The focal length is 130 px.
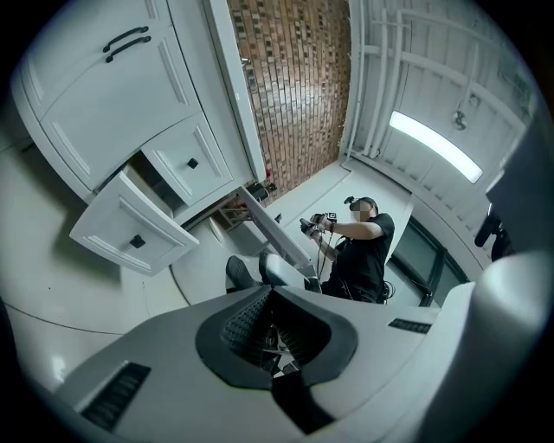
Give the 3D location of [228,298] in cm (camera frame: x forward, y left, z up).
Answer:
(7.8, 3.3, -5.4)

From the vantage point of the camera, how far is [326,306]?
0.065 m

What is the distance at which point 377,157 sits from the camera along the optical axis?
4.816 feet

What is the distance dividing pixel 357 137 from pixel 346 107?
1.552 ft

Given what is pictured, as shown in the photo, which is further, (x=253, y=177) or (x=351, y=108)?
(x=351, y=108)

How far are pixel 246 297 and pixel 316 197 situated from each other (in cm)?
160.8

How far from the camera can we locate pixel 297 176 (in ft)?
4.940

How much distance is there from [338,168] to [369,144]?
21.84 inches

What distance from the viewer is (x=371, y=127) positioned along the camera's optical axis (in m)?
1.169

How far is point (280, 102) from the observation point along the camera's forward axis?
0.790m

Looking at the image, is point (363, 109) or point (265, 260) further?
point (363, 109)

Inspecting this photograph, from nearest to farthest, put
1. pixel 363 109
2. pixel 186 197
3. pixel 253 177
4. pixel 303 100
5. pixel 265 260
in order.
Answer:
1. pixel 265 260
2. pixel 186 197
3. pixel 253 177
4. pixel 303 100
5. pixel 363 109

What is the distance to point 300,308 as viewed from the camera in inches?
2.63

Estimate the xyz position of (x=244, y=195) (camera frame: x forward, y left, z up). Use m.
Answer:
(0.765, 0.196, 0.137)

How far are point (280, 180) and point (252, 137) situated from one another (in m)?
0.959

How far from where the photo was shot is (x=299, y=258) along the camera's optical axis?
2.294 ft

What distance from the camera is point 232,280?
0.132 meters
